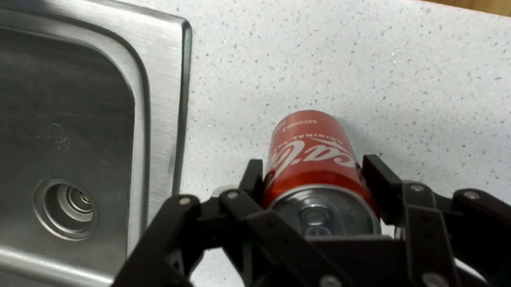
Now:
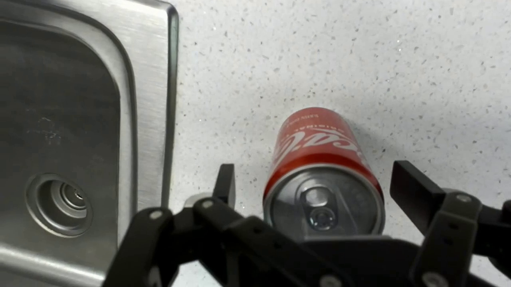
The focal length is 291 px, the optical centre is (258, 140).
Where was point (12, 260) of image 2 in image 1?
[19, 263]
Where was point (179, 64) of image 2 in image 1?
[192, 74]
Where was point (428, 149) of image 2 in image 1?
[421, 152]
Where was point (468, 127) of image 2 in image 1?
[457, 132]
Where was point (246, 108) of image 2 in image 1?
[253, 114]
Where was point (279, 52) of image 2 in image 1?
[284, 63]
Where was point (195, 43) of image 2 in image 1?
[207, 54]
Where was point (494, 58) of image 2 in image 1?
[479, 70]
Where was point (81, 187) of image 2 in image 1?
[88, 191]
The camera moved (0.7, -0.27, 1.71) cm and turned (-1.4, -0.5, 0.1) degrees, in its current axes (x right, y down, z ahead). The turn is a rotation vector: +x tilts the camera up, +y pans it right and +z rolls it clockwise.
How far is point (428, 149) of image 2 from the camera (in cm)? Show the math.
Match in image 1: (421, 152)
Lens distortion: small
With the camera's turn undone = (421, 152) rotated by (1.4, 0.5, -0.1) degrees = (424, 145)
Disparity in x = 424 - 428 = -4 px, too small to triangulate
Depth by eye: about 21.7 cm
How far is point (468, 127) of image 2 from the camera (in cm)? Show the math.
Match in image 1: (457, 132)
Lens distortion: small
With the camera's turn undone = (457, 132) rotated by (1.4, 0.5, -0.1) degrees = (461, 124)
Disparity in x = 461 - 468 = -7 px, too small to triangulate
Depth by eye: about 20.8 cm
